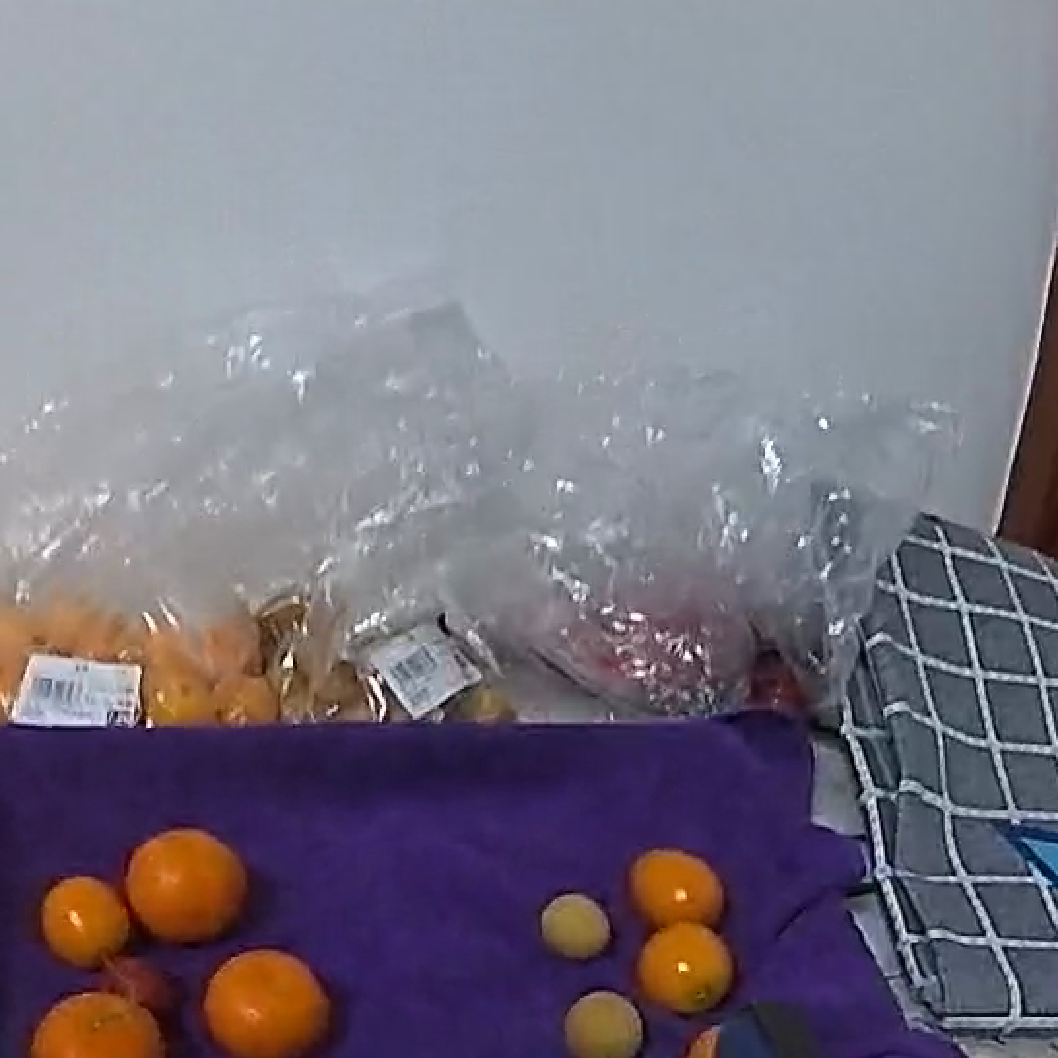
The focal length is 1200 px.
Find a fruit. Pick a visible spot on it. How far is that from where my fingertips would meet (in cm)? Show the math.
Where the fingertips would meet: pixel (350, 1010), depth ≈ 13.1 cm
Fruit: pixel (268, 1014), depth ≈ 38.2 cm
Forward = object depth − fingertip depth = 38.2 − 13.1 = 25.1 cm
Right of the fingertips ≈ -2.7 cm
Down from the fingertips ≈ 6.8 cm
Total distance = √(forward² + right² + down²) = √(25.1² + (-2.7)² + 6.8²) = 26.1 cm
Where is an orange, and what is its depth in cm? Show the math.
Position in the image: (181, 882)
Edges: (125, 885), (247, 885)
Span in the image = 247 − 125 = 122 px
True span ≈ 4.5 cm
Distance = focal length × true span / span in the image = 1200 × 4.5 / 122 = 44.3 cm
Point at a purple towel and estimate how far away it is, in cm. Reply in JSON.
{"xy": [408, 857], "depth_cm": 48.6}
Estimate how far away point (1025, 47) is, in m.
0.591
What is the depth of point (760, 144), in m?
0.597
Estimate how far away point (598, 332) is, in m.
0.637
